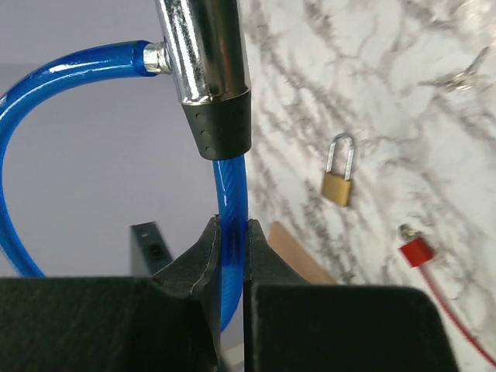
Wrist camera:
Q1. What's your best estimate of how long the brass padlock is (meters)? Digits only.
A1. 0.114

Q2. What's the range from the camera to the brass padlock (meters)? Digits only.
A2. 0.502

